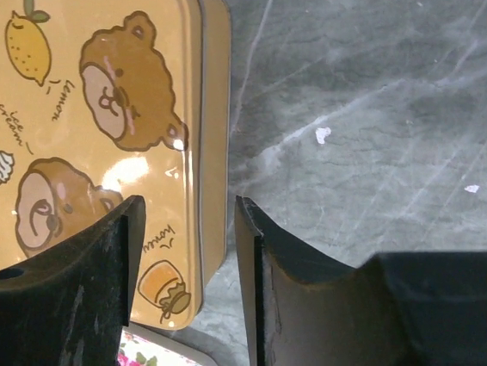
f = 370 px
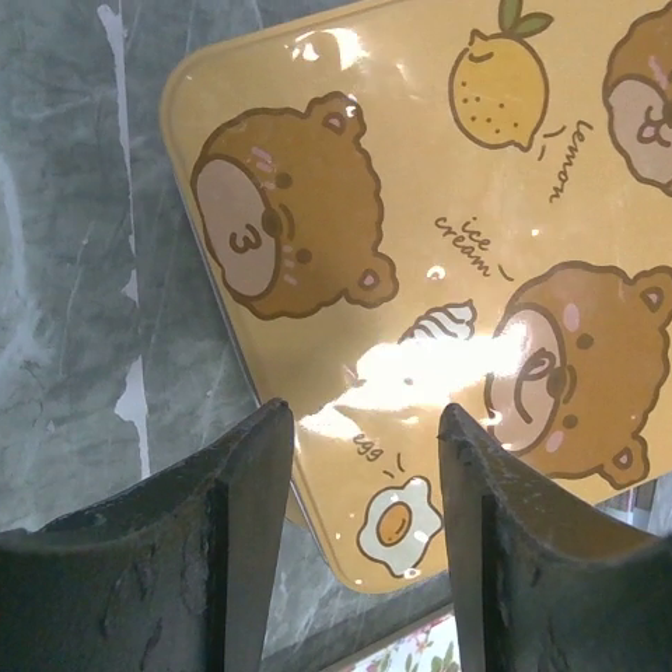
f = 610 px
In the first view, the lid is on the left.
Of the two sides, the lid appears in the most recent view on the right.
